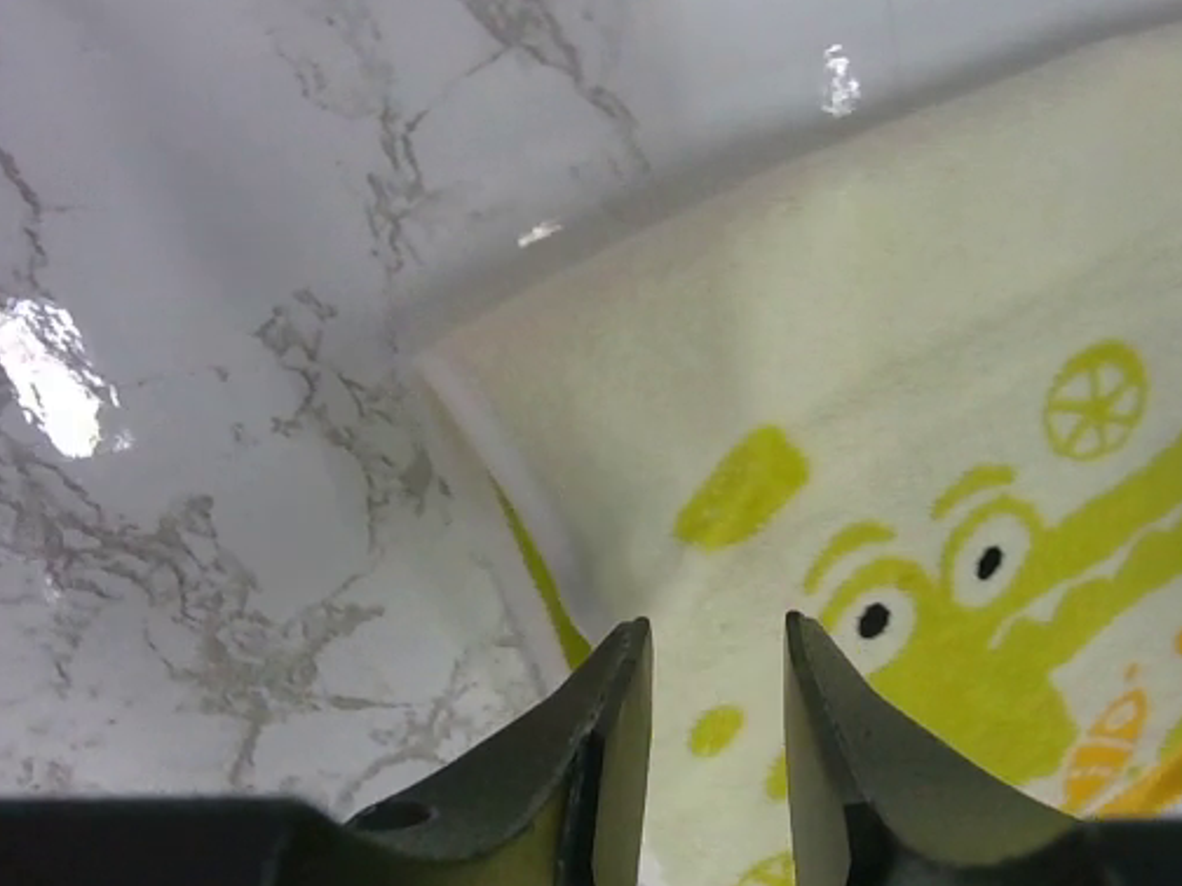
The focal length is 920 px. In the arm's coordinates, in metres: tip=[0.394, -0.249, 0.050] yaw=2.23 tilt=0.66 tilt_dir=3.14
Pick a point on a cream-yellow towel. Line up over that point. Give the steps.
Cream-yellow towel: at (988, 387)
Where the gripper would land: (628, 554)
Gap right in the image: about 0.085 m
Gap up in the image: about 0.025 m
Image right, in the arm's axes = (cos(yaw), sin(yaw)) = (cos(2.23), sin(2.23)) = (-0.612, 0.790)
Image up, in the arm's axes = (-sin(yaw), cos(yaw)) = (-0.790, -0.612)
Move = gap right * image right + gap up * image up = 0.085 * (-0.612, 0.790) + 0.025 * (-0.790, -0.612) = (-0.072, 0.052) m
Goal = tip + move = (0.394, -0.249) + (-0.072, 0.052) = (0.322, -0.197) m
Distance to move = sqrt((-0.072)^2 + 0.052^2) = 0.089 m
Already lined up (within 0.02 m)? 0.089 >= 0.02, so no
